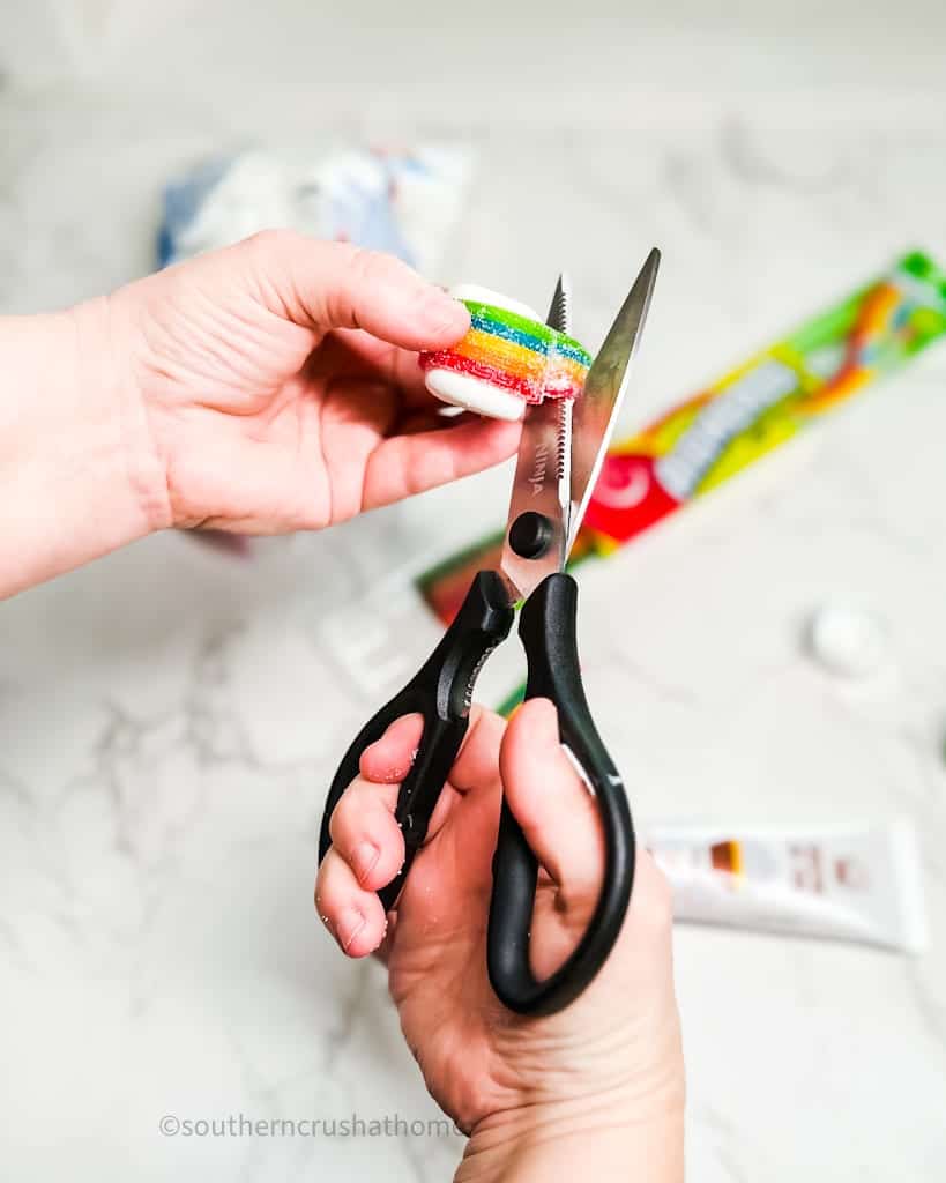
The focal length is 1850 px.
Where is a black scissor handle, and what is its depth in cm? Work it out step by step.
Pixel: (512, 842)
Edge pixels: (551, 1013), (568, 577)
Span in the image = √((568 - 551)² + (1013 - 577)²) = 436 px
Real span ≈ 11.5 cm
Depth = focal length × real span / span in the image = 1850 × 11.5 / 436 = 48.8 cm
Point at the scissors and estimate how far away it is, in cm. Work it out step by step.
Pixel: (550, 669)
Edge pixels: (497, 994), (561, 278)
Span in the image = √((561 - 497)² + (994 - 278)²) = 719 px
Real span ≈ 20.4 cm
Depth = focal length × real span / span in the image = 1850 × 20.4 / 719 = 52.5 cm
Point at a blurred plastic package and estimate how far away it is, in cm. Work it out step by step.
Pixel: (320, 201)
Edge pixels: (164, 208), (464, 194)
Span in the image = √((464 - 164)² + (208 - 194)²) = 300 px
Real span ≈ 12.1 cm
Depth = focal length × real span / span in the image = 1850 × 12.1 / 300 = 74.6 cm
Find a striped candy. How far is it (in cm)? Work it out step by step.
Pixel: (514, 355)
Edge pixels: (421, 354), (587, 372)
Span in the image = √((587 - 421)² + (372 - 354)²) = 167 px
Real span ≈ 4.9 cm
Depth = focal length × real span / span in the image = 1850 × 4.9 / 167 = 54.3 cm
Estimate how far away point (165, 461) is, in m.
0.60
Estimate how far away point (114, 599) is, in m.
0.70
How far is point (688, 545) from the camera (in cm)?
71.6
